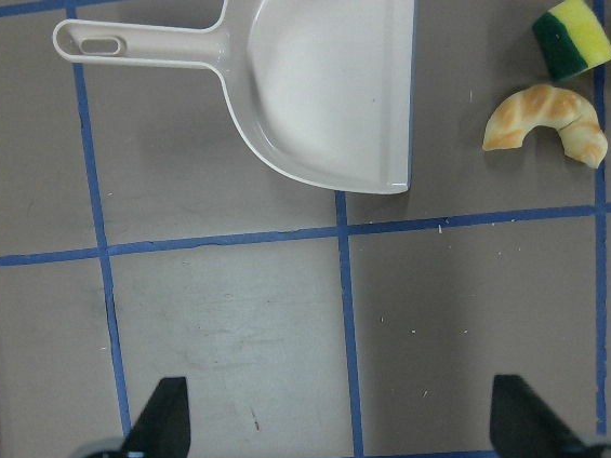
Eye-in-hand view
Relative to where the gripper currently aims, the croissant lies 184 mm right and 110 mm up.
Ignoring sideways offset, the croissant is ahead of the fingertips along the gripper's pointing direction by 306 mm.
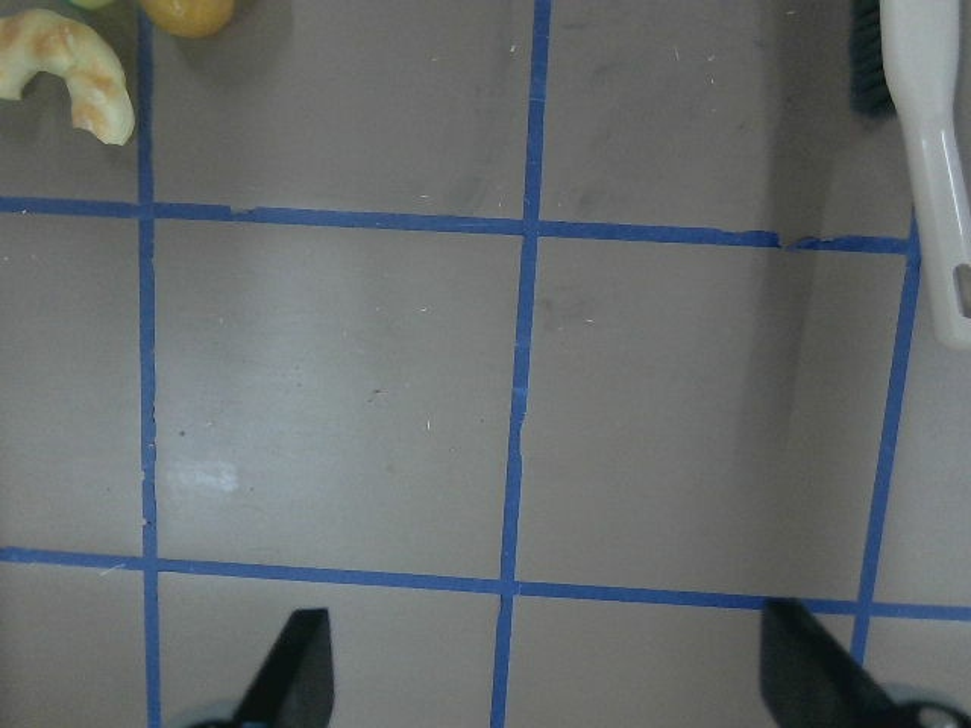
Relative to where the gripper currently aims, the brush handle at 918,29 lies 211 mm right and 212 mm up.
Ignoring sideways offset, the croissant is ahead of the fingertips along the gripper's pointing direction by 271 mm.
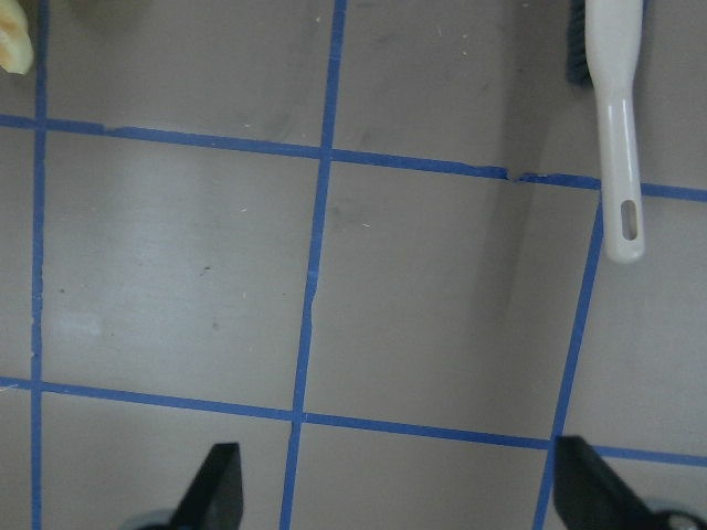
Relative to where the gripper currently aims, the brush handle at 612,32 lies 166 mm right and 201 mm up.
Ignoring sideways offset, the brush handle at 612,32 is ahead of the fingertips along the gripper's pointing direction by 222 mm.
